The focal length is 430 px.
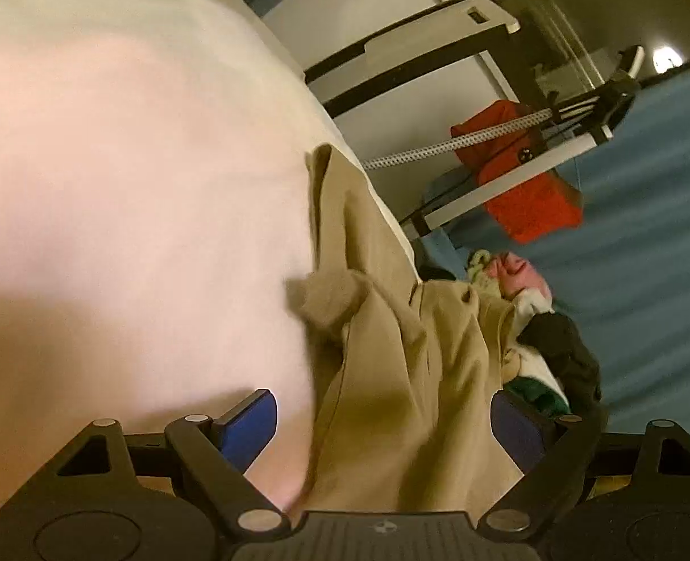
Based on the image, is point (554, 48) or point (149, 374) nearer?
point (149, 374)

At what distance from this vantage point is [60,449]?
75mm

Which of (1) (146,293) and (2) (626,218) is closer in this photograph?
(1) (146,293)

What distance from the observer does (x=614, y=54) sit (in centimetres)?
110.8

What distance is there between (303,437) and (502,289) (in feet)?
3.339

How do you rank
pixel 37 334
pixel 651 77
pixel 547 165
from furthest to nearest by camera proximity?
pixel 651 77, pixel 547 165, pixel 37 334

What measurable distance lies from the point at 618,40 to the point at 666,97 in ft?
1.202

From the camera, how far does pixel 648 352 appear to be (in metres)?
1.163

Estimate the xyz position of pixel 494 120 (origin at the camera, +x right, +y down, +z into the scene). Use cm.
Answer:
(35.3, -39.0, 92.6)

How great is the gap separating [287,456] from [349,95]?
2.658ft

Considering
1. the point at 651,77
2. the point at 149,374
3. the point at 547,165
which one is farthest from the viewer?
the point at 651,77

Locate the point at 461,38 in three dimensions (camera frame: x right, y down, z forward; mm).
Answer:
(225, -495, 736)

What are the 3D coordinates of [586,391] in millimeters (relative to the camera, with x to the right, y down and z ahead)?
(604, 281, 915)

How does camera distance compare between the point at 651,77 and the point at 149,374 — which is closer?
the point at 149,374

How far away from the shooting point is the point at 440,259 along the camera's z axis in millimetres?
1047

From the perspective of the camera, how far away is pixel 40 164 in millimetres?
103

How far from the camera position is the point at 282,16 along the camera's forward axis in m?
1.339

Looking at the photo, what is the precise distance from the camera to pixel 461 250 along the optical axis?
1.160 m

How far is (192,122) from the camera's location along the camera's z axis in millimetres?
172

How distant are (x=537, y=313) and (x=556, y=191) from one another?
12.06 inches

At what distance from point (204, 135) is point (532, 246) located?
1224mm

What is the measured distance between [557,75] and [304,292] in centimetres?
145.1

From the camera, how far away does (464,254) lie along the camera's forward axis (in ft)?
3.811
